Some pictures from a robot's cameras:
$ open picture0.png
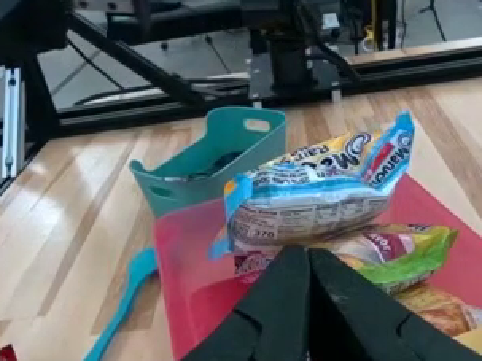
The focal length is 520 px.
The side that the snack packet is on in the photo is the right.
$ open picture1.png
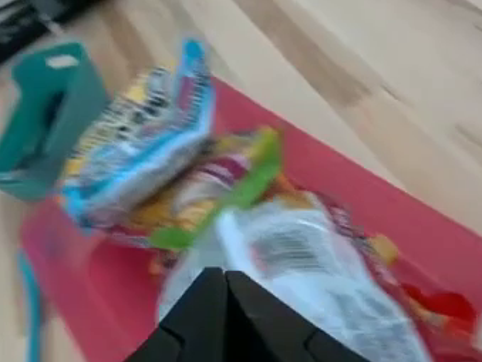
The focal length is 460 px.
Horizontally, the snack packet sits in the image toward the left.
